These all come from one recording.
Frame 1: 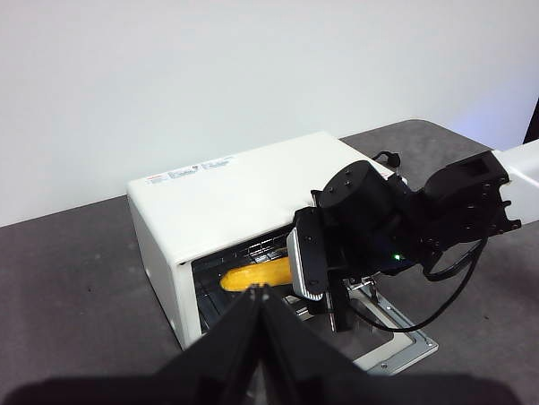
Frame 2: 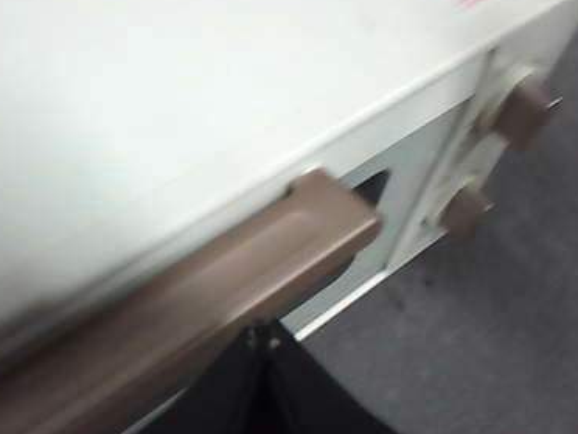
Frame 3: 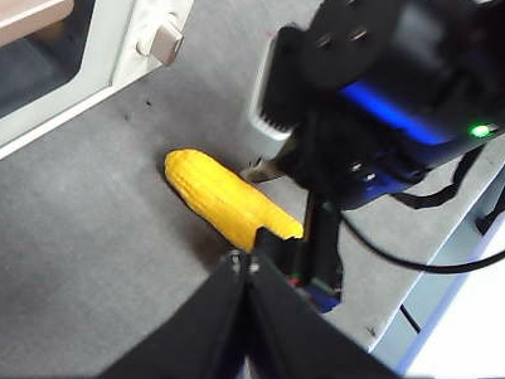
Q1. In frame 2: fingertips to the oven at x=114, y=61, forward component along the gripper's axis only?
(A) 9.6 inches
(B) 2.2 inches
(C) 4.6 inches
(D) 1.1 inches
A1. (C)

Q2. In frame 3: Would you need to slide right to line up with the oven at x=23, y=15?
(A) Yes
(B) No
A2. (B)

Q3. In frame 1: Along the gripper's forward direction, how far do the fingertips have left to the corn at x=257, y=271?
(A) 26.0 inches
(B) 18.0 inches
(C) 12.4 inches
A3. (C)

